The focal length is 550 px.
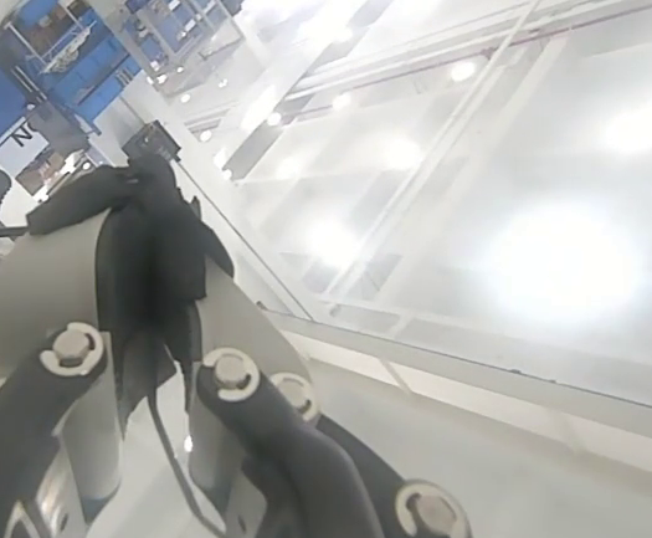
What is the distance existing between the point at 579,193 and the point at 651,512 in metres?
2.383

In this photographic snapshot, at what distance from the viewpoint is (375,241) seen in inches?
243.69

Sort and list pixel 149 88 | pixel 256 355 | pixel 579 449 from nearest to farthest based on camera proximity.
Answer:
pixel 256 355 < pixel 579 449 < pixel 149 88

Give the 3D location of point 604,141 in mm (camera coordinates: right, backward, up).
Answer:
(2125, -5335, 1078)

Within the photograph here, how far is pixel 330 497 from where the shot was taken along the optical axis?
0.080 m

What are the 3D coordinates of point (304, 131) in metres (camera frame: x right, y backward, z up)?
(-0.318, -6.906, 1.703)

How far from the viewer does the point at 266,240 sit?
6148 mm

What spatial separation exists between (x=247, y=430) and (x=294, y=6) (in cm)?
687.5

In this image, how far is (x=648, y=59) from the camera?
208.07 inches

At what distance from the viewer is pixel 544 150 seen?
18.495 ft

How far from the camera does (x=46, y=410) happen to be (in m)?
0.080

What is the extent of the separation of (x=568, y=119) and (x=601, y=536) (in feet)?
10.742

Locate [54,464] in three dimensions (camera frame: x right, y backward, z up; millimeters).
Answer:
(-42, -79, -30)

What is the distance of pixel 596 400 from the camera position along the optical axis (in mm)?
4912

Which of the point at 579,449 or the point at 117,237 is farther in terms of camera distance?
the point at 579,449

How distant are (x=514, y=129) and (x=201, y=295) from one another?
6.117 m

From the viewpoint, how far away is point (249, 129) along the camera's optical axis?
21.619 ft

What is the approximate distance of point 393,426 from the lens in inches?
220.07

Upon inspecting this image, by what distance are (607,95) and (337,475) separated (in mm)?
5962

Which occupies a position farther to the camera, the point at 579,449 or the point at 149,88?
the point at 149,88

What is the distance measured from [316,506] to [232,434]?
1.7cm

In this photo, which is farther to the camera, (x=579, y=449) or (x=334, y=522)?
(x=579, y=449)

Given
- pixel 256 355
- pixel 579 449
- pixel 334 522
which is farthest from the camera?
pixel 579 449
